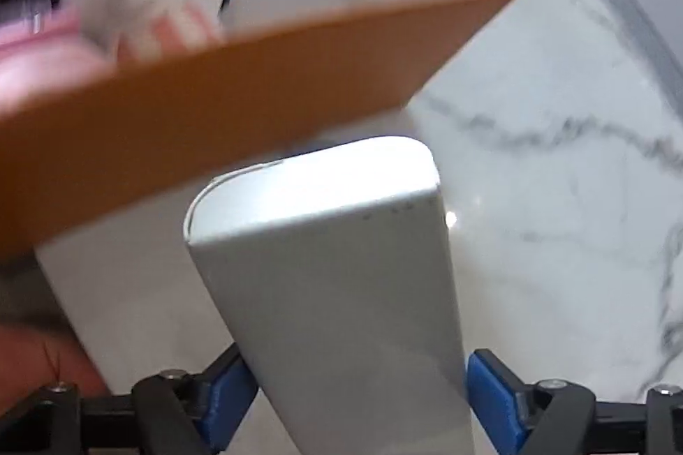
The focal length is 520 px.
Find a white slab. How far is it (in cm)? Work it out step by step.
Position in the image: (340, 292)
Opposite edges: (237, 343), (458, 312)
Size in pixels = √((458 - 237)² + (343 - 312)²) = 223 px
Real size ≈ 4.6 cm
Distance from the camera = focal length · real size / size in pixels = 520 · 4.6 / 223 = 10.7 cm
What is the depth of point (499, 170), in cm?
33.5
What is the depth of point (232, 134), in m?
0.215
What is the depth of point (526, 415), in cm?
9.0
